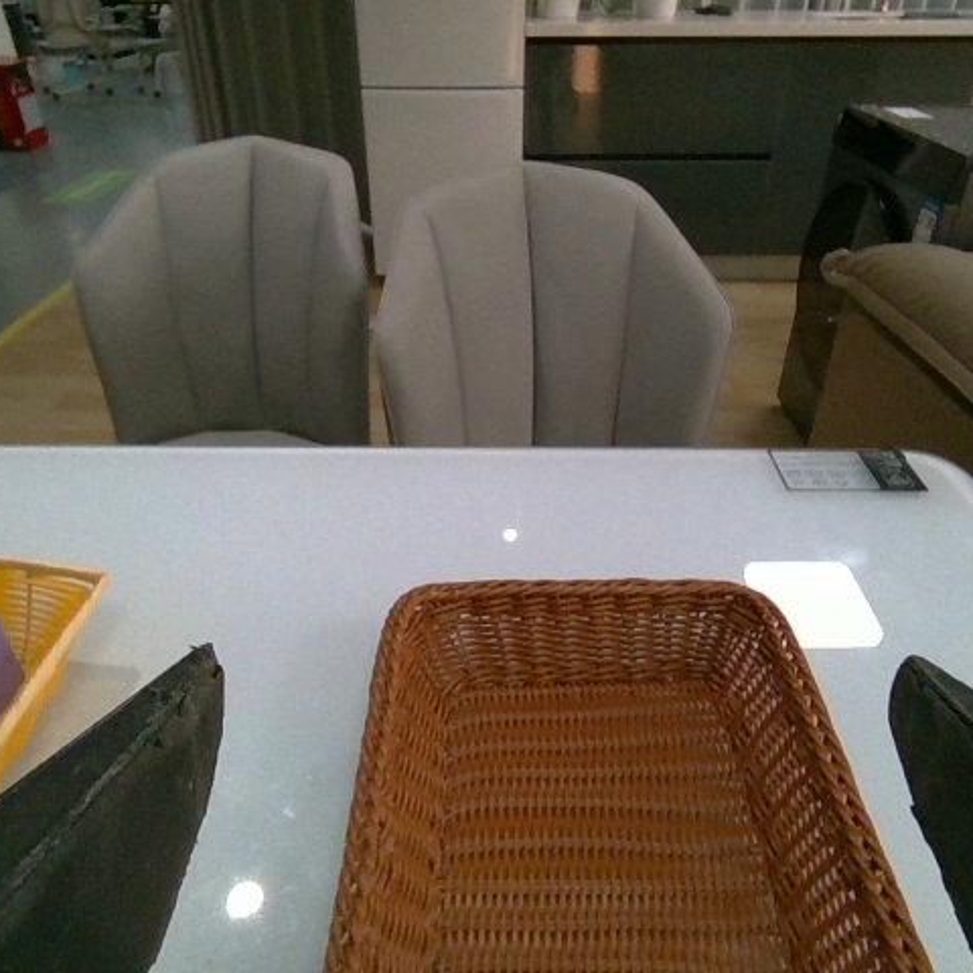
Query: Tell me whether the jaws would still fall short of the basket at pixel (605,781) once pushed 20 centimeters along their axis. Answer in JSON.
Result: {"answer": true}
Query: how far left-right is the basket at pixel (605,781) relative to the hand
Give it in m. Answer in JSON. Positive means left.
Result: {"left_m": -0.058}
